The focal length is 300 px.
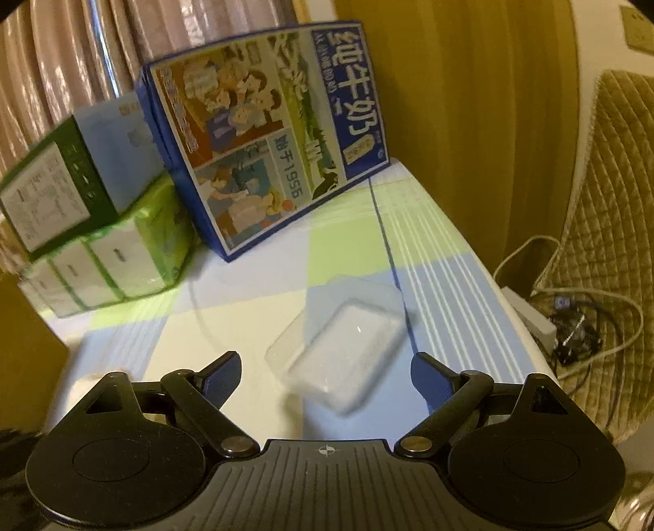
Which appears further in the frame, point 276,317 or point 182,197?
point 182,197

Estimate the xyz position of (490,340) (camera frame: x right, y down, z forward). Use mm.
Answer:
(111, 39, 184)

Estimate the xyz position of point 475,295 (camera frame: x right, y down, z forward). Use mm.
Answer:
(115, 10, 216)

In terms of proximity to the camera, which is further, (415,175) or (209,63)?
(415,175)

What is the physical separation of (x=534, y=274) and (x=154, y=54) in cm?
155.2

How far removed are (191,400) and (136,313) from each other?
11.30 inches

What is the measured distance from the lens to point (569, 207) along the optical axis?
0.518 m

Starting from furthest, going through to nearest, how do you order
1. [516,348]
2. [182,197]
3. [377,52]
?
[377,52], [182,197], [516,348]

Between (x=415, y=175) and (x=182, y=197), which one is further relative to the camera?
(x=415, y=175)

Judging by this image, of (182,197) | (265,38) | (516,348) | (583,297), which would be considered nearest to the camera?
(516,348)

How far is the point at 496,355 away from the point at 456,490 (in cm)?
15.9

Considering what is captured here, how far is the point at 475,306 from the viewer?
208mm

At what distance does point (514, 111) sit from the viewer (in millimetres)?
425

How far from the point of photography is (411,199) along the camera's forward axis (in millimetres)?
344

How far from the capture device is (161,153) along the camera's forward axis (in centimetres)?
28.7

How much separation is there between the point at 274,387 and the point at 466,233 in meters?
0.534

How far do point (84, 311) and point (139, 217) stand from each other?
0.196 m

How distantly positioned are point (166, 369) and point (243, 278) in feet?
0.387

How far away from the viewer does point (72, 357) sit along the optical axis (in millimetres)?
263

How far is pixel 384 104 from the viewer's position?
1.363ft

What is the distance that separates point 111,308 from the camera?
319mm

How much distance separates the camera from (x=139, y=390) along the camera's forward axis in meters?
0.075

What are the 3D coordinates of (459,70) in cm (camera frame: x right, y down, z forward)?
(22.1, -35.1, 37.9)
